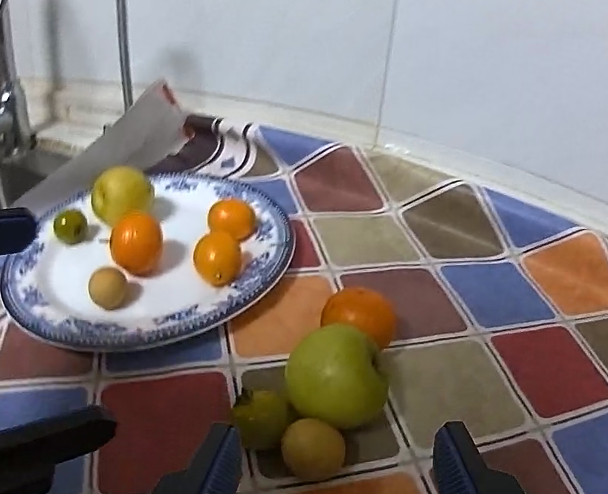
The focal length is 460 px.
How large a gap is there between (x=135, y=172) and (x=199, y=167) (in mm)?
120

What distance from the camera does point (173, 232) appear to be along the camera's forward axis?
1.143ft

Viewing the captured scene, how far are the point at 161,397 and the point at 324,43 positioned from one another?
1.058 feet

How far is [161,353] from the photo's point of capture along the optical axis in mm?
246

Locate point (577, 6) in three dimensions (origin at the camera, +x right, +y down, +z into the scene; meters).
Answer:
(0.196, -0.189, 0.264)

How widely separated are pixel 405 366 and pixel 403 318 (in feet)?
0.134

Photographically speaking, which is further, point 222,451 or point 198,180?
point 198,180

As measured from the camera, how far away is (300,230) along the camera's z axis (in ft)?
1.174

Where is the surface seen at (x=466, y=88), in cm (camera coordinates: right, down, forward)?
(12.9, -13.3, 34.4)

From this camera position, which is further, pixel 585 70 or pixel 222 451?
pixel 585 70

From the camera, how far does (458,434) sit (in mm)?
101

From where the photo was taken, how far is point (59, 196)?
37.2 centimetres

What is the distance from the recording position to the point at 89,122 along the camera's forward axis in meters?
0.572

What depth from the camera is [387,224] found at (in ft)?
1.226

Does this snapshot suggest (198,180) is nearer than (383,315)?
No

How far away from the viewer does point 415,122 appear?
0.382 m

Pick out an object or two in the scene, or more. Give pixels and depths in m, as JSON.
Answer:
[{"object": "small brown fruit", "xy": [312, 448], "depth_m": 0.177}, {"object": "white packet", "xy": [115, 154], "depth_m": 0.405}, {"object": "green apple", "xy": [337, 375], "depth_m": 0.190}, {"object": "blue-and-white plate", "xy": [250, 284], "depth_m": 0.282}, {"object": "yellow apple", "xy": [121, 192], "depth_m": 0.324}, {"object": "small green fruit", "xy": [260, 417], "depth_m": 0.188}]

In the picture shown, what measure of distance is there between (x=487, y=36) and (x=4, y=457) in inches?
15.02
